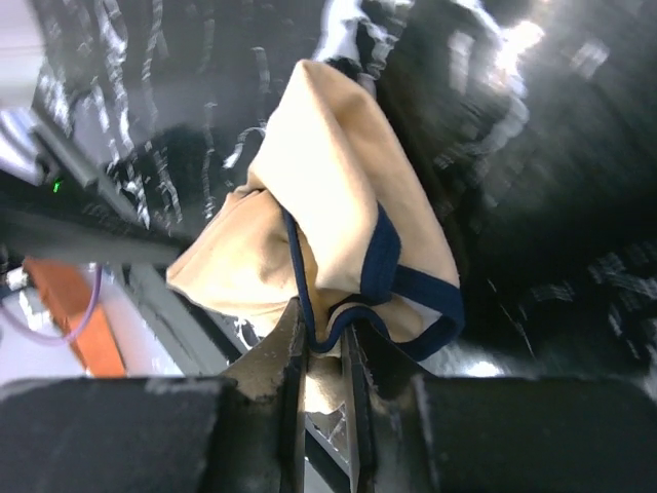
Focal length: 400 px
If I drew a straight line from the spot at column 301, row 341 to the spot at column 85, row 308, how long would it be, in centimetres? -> 64.8
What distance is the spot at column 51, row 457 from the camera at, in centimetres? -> 3.0
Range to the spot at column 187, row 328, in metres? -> 0.321
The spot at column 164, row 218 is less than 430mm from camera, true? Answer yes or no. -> Yes
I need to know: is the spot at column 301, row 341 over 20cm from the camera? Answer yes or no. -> No
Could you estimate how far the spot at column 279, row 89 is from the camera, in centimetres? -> 13.0
